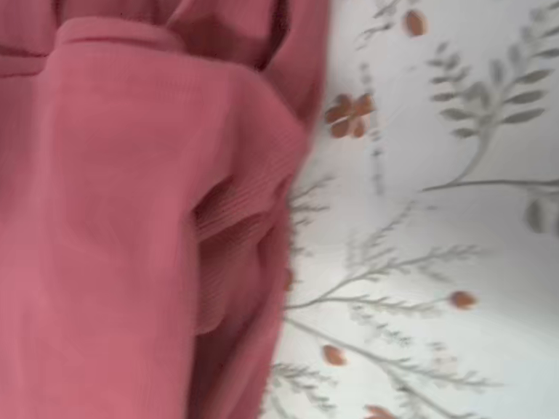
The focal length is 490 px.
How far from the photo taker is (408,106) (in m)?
0.187

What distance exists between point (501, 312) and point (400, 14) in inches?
3.99

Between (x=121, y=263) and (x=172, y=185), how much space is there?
2.9 cm

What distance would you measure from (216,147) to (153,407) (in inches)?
3.09

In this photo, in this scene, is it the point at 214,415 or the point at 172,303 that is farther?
the point at 214,415

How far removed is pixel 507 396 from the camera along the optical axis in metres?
0.170

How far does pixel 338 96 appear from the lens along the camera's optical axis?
0.193 meters

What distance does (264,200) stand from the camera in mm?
173

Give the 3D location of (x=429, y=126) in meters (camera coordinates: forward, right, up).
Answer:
(0.184, 0.049, 0.027)

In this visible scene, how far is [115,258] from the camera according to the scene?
0.151 meters

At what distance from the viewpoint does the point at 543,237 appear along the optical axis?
0.173 m

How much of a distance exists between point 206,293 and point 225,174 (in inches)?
1.54

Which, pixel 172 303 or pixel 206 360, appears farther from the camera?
pixel 206 360

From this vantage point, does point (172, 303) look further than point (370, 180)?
No

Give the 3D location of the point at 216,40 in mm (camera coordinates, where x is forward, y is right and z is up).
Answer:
(190, -26, 62)

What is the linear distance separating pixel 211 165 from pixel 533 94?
10.6 cm

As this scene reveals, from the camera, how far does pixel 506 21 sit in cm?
18.3

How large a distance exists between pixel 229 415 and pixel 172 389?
4.0 centimetres

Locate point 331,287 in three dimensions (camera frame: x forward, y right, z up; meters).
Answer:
(0.185, 0.016, -0.026)

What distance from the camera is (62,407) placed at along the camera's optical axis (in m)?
0.160

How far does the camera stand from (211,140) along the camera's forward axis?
0.154 metres
